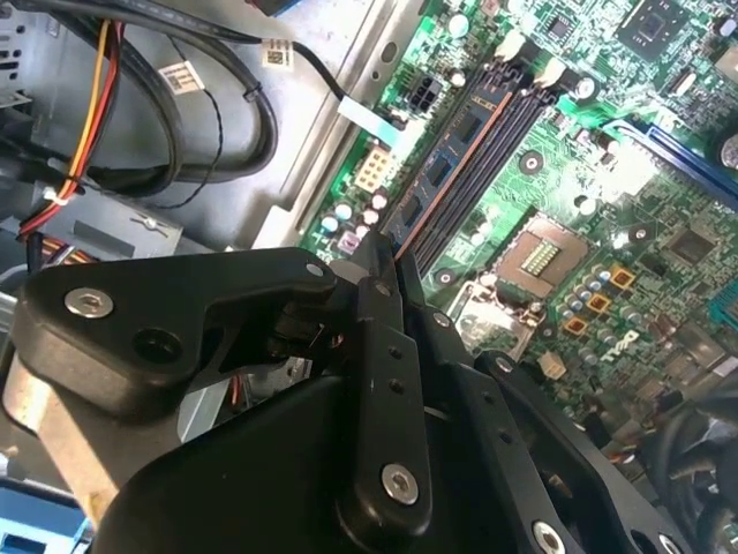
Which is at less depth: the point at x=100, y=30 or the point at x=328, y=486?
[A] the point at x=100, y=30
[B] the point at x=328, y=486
B
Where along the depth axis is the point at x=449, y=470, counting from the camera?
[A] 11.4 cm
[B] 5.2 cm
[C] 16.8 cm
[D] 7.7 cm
D
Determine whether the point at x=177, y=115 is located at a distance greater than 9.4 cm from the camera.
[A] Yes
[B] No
A
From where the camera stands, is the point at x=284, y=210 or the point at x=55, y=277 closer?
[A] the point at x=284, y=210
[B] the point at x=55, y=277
B
